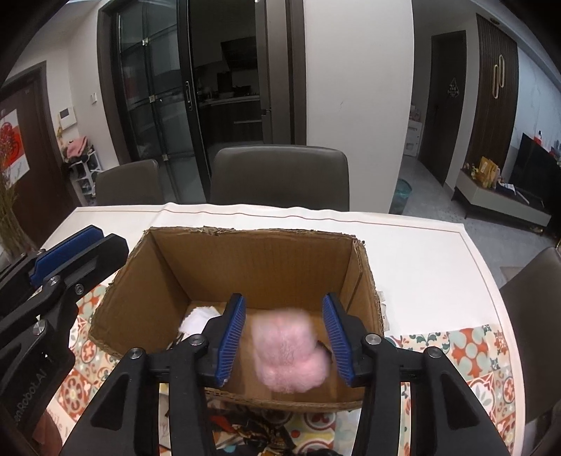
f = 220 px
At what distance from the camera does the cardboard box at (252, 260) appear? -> Roughly 22.5 centimetres.
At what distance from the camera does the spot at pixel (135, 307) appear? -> Roughly 18.2 centimetres.
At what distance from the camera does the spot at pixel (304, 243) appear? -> Roughly 20.3 centimetres.
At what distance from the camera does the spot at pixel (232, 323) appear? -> Roughly 9.1 centimetres.
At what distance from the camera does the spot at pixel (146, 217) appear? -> Roughly 50.3 centimetres.
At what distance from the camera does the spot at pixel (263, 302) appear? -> Roughly 28.1 centimetres.
